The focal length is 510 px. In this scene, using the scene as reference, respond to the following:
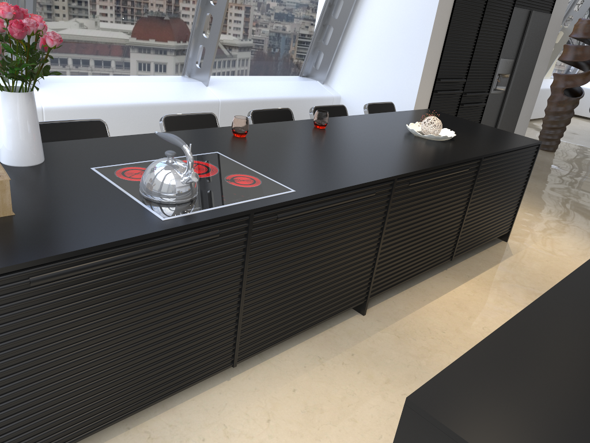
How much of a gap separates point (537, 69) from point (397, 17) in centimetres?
269

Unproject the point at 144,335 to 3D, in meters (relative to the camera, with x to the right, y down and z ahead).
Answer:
(-0.53, 0.41, 1.81)

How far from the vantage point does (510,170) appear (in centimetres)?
367

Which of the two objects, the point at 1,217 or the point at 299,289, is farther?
the point at 299,289

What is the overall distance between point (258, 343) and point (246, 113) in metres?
3.08

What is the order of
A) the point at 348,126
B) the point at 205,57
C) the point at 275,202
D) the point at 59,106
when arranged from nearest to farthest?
the point at 275,202, the point at 348,126, the point at 59,106, the point at 205,57

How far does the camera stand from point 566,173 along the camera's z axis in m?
6.50

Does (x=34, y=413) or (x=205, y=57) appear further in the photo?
(x=205, y=57)

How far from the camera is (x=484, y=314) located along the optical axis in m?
3.12

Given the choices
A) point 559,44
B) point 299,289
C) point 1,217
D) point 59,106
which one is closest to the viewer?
point 1,217

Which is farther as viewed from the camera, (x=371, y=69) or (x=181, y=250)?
(x=371, y=69)

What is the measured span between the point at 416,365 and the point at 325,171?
3.56ft

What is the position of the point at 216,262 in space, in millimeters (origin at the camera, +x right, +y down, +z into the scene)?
(-294, 155, 1926)

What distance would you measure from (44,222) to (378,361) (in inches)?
66.7

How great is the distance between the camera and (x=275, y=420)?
2.13 m

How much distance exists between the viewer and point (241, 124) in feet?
9.13

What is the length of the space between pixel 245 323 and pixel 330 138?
1.34 meters

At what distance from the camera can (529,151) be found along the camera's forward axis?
3774 mm

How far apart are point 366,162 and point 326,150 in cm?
24

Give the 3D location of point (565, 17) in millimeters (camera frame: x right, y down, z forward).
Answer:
(4963, -3748, 9375)

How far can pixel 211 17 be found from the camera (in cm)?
471

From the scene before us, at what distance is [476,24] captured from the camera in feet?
17.3

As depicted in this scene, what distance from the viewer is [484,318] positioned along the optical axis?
10.1 feet
